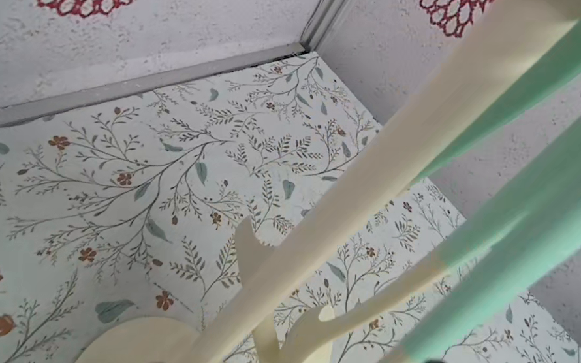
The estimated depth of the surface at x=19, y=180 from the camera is 16.8 inches.
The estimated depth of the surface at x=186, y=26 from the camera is 22.7 inches.
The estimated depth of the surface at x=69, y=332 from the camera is 14.9 inches.
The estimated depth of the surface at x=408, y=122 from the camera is 5.2 inches.
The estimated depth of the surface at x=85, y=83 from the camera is 20.7 inches.
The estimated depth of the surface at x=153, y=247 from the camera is 17.6 inches.
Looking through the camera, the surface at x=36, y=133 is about 18.1 inches away.
